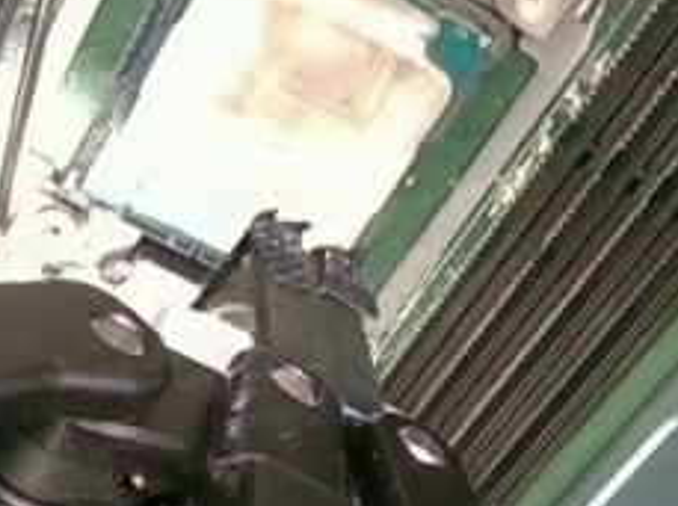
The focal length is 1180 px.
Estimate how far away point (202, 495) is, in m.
0.105
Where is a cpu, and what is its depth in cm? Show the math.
Pixel: (282, 93)
Edges: (159, 46), (397, 184)
Span in the image = √((397 − 159)² + (184 − 46)²) = 275 px
Real span ≈ 4.4 cm
Depth = focal length × real span ÷ span in the image = 1180 × 4.4 ÷ 275 = 18.9 cm
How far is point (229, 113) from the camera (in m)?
0.183
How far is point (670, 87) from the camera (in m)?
0.187
